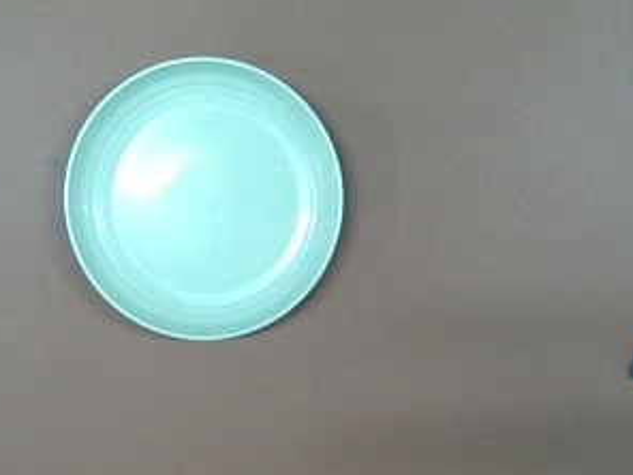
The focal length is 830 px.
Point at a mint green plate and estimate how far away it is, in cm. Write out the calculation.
Location: (204, 187)
Edge pixels: (204, 58), (204, 339)
Apparent size = 339 − 58 = 281 px
Actual size ≈ 19.9 cm
Distance from the camera = focal length × actual size / apparent size = 830 × 19.9 / 281 = 58.8 cm
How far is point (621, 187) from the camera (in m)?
0.613
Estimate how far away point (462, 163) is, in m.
0.612
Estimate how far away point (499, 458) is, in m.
0.647
